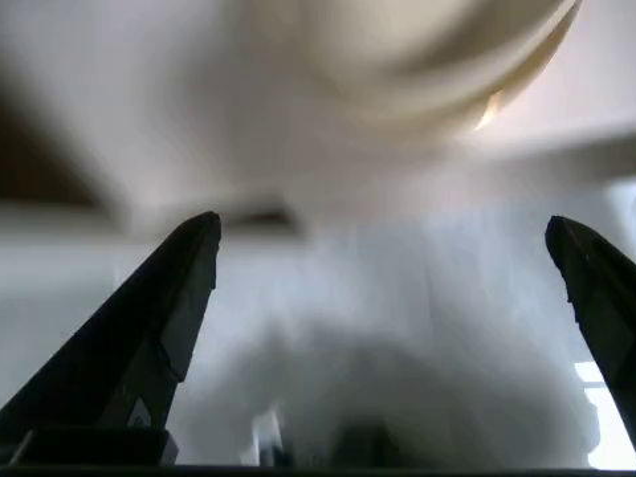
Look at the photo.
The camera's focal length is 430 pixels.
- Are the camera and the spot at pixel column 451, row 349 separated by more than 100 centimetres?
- no
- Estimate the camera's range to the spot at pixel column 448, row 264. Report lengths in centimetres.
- Roughly 61.7 centimetres.
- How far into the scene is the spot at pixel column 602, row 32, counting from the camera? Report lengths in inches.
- I'd say 7.9 inches.
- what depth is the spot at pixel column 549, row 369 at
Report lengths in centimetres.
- The spot at pixel column 549, row 369 sits about 56.7 centimetres away.
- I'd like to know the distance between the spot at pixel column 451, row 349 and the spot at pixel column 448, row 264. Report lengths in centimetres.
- Approximately 12.4 centimetres.
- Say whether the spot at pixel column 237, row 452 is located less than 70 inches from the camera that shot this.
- yes
